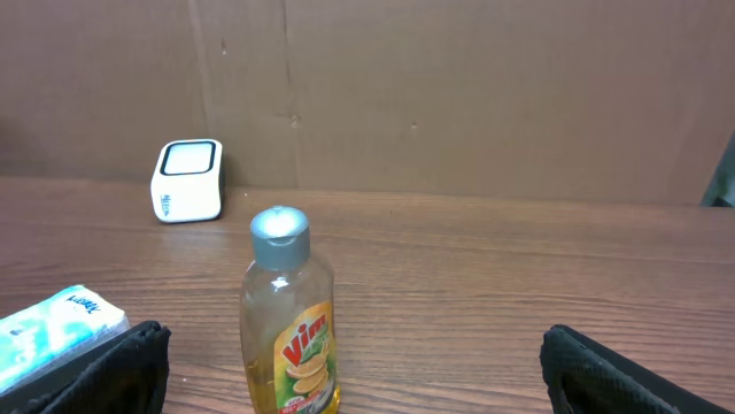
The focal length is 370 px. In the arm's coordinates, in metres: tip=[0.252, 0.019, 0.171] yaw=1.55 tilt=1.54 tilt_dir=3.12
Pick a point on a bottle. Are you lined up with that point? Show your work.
Bottle: at (287, 314)
Going straight down, the gripper lands: below the picture
Gap right in the picture ~ -0.043 m
Gap up in the picture ~ 0.087 m
Picture right, in the arm's axes = (cos(yaw), sin(yaw)) = (cos(1.55), sin(1.55)) = (0.021, 1.000)
Picture up, in the arm's axes = (-sin(yaw), cos(yaw)) = (-1.000, 0.021)
Move = gap right * picture right + gap up * picture up = -0.043 * (0.021, 1.000) + 0.087 * (-1.000, 0.021) = (-0.088, -0.041) m
New position = tip + move = (0.252, 0.019) + (-0.088, -0.041) = (0.164, -0.022) m
Length of the move = sqrt((-0.088)**2 + (-0.041)**2) = 0.097 m
Lined up (within 0.02 m)? 0.097 >= 0.02, so no
